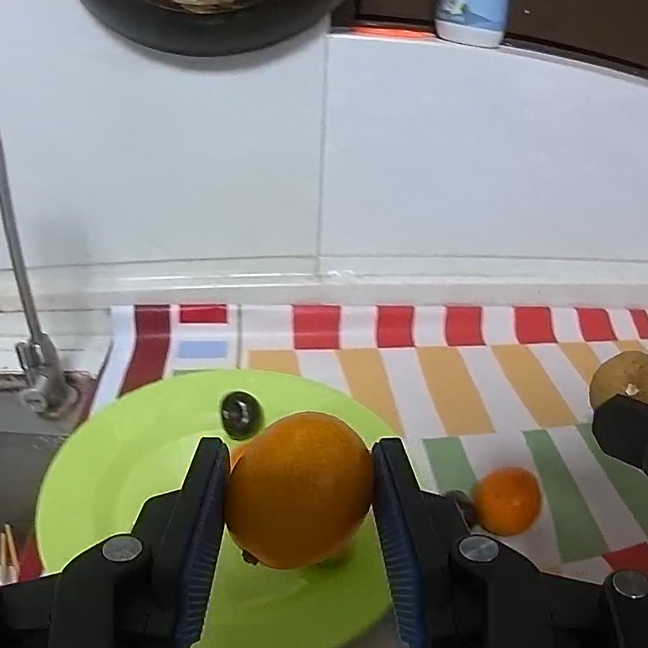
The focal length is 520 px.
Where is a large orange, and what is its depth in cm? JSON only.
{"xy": [297, 491], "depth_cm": 10.3}
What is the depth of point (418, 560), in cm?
7.3
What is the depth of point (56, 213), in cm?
39.8
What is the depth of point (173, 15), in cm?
29.7
